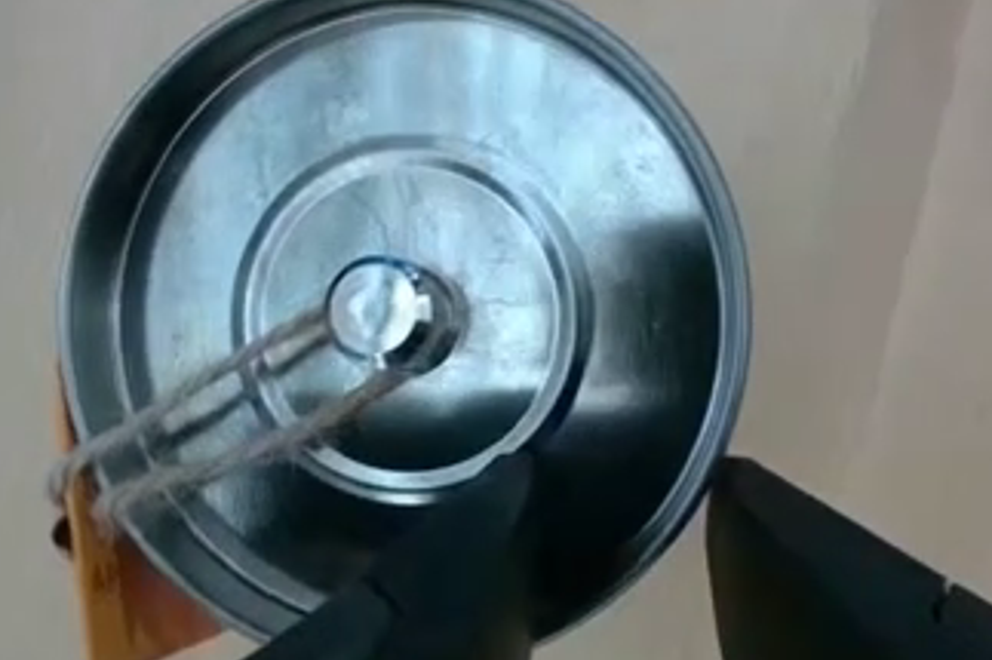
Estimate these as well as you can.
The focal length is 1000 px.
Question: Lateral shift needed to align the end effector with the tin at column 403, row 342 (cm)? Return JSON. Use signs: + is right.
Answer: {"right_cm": -2.2}

